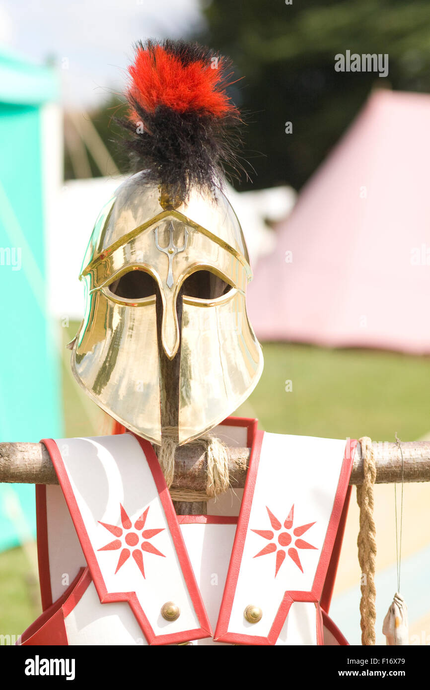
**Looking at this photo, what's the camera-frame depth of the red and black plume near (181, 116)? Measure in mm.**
1193

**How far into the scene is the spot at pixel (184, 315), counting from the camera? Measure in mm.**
1223

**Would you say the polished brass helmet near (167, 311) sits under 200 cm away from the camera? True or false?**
True.

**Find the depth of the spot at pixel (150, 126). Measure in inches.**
47.2

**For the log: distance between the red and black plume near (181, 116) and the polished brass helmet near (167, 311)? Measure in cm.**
21.9

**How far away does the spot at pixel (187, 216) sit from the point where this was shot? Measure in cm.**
121.2

